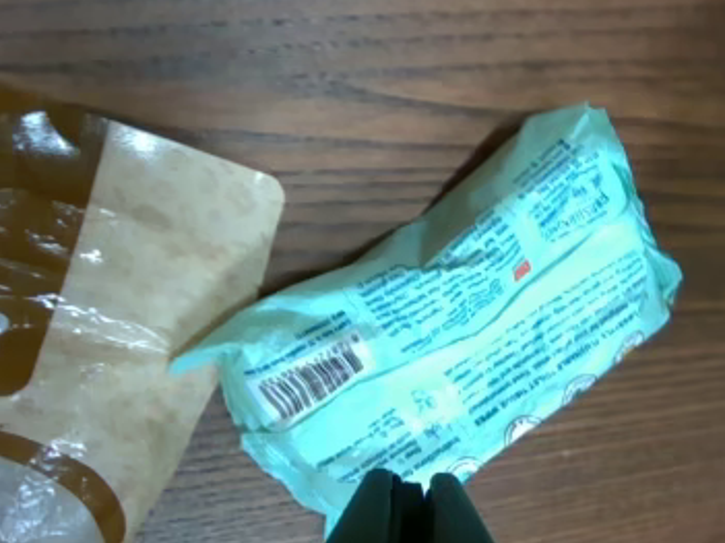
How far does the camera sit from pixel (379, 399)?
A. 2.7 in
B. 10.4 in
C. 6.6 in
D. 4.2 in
C
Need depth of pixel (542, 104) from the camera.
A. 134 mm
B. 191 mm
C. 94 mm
B
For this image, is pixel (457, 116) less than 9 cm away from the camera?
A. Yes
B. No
B
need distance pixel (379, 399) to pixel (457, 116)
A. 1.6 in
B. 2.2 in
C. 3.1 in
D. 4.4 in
C
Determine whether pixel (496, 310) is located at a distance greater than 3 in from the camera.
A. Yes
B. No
A
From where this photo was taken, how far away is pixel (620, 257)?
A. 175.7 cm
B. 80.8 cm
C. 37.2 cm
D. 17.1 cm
D
